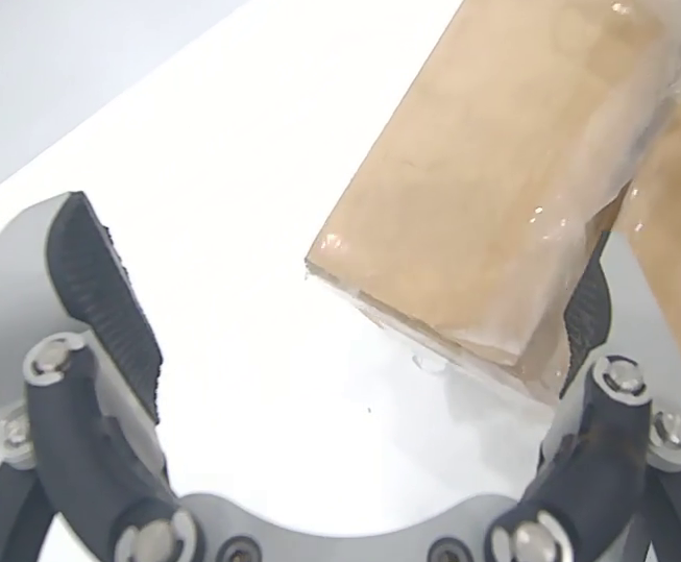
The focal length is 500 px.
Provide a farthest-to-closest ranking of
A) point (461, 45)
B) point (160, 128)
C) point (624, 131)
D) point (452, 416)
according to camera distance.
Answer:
point (160, 128) → point (452, 416) → point (461, 45) → point (624, 131)

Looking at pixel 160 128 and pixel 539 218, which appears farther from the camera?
pixel 160 128

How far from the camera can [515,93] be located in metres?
0.25

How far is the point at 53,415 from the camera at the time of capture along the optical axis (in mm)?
77

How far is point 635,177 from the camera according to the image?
222 mm

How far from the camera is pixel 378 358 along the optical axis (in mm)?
404

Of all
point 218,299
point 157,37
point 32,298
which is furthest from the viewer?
point 157,37

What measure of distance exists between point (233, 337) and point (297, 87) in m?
0.26

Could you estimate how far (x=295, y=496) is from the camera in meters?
0.39

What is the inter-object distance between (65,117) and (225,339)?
1.39 m

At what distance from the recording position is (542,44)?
0.26m

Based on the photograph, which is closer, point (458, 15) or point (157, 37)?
point (458, 15)

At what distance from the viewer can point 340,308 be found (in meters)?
0.42

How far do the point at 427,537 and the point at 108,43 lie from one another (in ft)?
6.00

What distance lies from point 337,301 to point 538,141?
0.740ft

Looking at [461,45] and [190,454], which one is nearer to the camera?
[461,45]

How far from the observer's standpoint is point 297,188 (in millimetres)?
464

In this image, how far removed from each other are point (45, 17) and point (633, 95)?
2046 mm

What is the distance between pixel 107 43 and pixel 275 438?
159.0cm

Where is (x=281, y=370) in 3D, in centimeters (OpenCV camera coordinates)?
(-4.8, 7.2, 42.2)

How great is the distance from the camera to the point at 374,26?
493 mm

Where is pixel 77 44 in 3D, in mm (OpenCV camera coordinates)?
(-880, -781, 1562)

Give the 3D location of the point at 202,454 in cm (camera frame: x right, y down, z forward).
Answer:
(-11.0, 13.8, 42.1)
